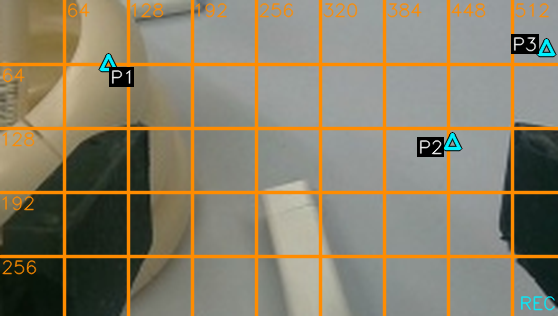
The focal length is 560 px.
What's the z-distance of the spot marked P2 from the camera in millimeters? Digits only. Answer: 236
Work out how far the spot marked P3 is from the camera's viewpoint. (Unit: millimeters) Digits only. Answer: 258
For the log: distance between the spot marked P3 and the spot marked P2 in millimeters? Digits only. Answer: 73
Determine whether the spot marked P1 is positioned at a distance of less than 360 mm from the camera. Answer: yes
